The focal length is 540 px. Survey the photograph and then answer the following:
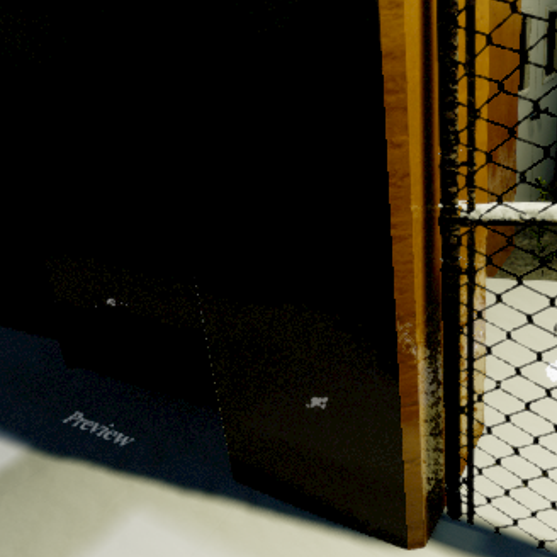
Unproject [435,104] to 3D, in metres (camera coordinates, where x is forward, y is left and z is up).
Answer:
(1.95, -0.50, 0.57)

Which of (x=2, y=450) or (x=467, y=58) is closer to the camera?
(x=467, y=58)

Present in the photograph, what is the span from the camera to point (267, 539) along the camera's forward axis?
243cm

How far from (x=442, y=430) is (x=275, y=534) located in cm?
87

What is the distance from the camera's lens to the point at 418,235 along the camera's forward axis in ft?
6.34

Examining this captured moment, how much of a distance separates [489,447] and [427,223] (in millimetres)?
1491

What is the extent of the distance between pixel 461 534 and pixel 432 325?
0.95 m

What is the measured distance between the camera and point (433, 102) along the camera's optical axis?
194 centimetres

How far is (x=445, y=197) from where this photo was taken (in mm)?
2008

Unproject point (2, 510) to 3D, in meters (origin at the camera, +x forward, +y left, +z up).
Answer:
(2.70, 1.51, -1.26)

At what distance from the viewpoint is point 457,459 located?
238 centimetres

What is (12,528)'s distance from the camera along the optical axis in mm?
2567

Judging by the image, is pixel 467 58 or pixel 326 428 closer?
pixel 467 58

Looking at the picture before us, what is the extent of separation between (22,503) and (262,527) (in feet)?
4.41

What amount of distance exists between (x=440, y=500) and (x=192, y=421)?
4.98 ft

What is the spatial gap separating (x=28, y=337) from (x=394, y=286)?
13.8ft

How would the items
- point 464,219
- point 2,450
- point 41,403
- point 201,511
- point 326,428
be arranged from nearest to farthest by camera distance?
point 464,219
point 326,428
point 201,511
point 2,450
point 41,403

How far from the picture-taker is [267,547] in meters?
2.38

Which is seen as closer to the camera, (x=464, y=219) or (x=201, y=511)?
(x=464, y=219)

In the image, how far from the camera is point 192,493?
9.01 ft

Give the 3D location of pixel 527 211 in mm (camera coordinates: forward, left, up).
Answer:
(1899, -763, 208)

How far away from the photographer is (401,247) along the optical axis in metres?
1.89

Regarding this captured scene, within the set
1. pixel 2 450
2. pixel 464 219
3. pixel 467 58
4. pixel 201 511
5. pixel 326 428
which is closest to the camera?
pixel 467 58
